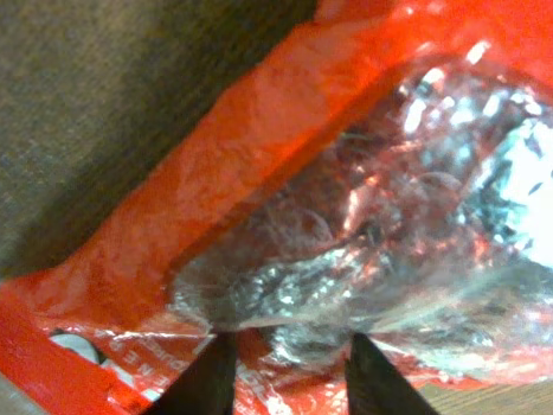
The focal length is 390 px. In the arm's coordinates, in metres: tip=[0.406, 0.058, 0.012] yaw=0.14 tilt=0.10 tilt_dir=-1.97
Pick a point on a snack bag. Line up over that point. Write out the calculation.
Snack bag: at (409, 195)
Spot straight below the gripper: (288, 353)
Offset right in the picture ~ 0.022 m
Offset up in the picture ~ 0.045 m
Picture right, in the arm's axes = (cos(yaw), sin(yaw)) = (cos(0.14), sin(0.14)) = (0.990, 0.140)
Picture up, in the arm's axes = (-sin(yaw), cos(yaw)) = (-0.140, 0.990)
Move = offset right * picture right + offset up * picture up = 0.022 * (0.990, 0.140) + 0.045 * (-0.140, 0.990) = (0.015, 0.048) m
Target = tip + move = (0.406, 0.058) + (0.015, 0.048) = (0.421, 0.106) m
Length of the move = sqrt(0.015**2 + 0.048**2) = 0.050 m
Lined up to begin with (within 0.02 m)? 0.050 >= 0.02, so no
